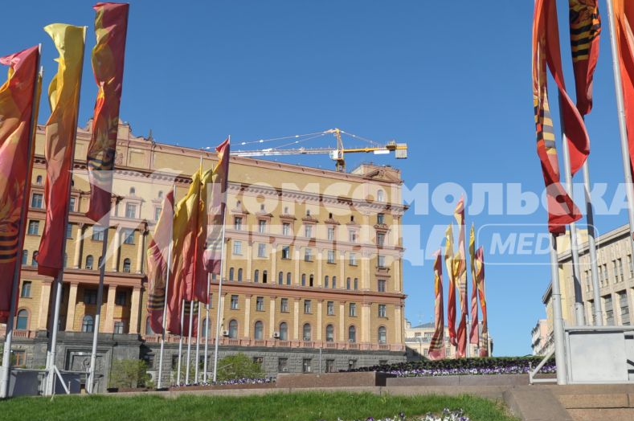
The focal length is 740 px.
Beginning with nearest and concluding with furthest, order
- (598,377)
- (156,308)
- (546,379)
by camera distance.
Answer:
1. (598,377)
2. (546,379)
3. (156,308)

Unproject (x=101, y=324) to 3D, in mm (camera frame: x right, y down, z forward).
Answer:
(-22136, 11999, 78525)

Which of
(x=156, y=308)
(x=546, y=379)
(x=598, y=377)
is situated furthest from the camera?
(x=156, y=308)

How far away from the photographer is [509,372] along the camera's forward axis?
69.6ft

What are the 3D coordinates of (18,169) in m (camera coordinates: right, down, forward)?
(-7.86, -1.06, 20.29)

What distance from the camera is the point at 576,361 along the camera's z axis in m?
12.3

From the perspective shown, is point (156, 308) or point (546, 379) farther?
point (156, 308)

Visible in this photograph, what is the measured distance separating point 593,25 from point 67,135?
14.0 metres

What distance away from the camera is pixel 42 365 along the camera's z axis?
243ft

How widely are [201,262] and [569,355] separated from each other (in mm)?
19423

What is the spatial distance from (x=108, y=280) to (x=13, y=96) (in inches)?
2305

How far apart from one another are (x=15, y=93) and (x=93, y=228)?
62.4 meters

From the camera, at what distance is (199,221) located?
97.8 ft

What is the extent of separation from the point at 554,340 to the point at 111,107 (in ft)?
47.4

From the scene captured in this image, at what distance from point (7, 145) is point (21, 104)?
116cm

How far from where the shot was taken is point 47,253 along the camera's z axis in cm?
1982

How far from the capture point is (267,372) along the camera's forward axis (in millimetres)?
79222

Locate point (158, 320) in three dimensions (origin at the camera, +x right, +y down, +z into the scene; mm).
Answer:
(-6887, 4917, 33153)

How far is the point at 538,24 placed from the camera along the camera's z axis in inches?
521

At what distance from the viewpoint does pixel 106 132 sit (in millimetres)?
21251

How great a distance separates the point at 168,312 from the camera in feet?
102
